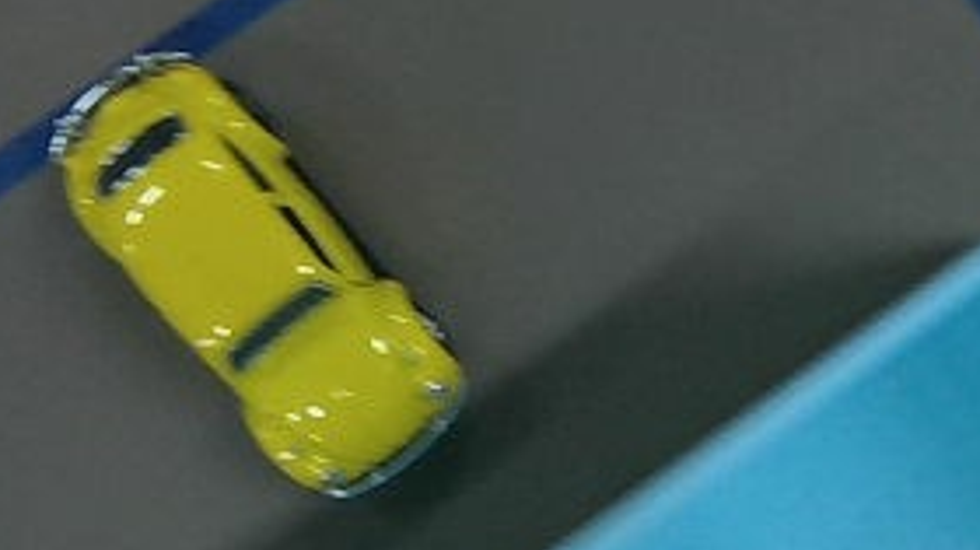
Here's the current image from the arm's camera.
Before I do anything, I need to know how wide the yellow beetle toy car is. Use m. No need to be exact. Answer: 0.04 m
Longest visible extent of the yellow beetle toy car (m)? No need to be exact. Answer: 0.12 m
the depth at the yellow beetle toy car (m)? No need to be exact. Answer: 0.37 m
